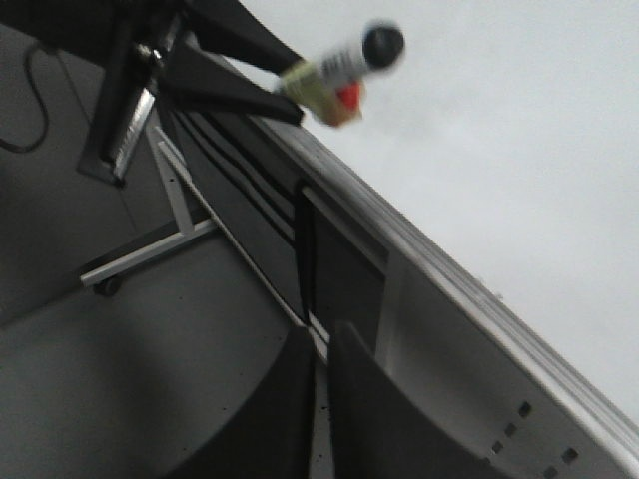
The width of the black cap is 1.5 cm.
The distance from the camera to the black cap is 18.6 cm.
